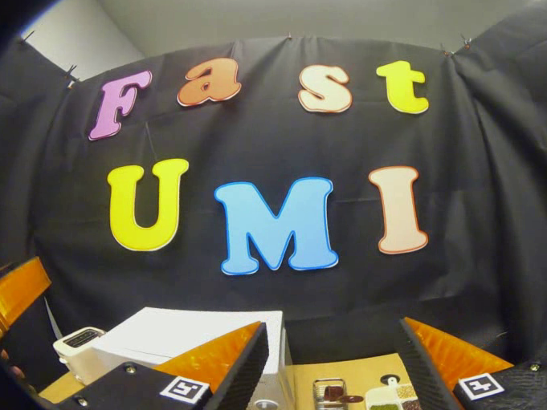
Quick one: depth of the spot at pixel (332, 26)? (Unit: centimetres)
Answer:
Looks like 93.0 centimetres.
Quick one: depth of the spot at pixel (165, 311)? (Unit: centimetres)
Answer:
Looks like 63.1 centimetres.
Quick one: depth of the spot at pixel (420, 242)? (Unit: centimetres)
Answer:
Looks like 70.3 centimetres.
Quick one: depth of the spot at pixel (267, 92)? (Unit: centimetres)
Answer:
Looks like 78.3 centimetres.
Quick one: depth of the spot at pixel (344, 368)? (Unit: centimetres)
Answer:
Looks like 57.0 centimetres.
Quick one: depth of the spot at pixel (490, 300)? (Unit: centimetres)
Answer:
Looks like 61.2 centimetres.
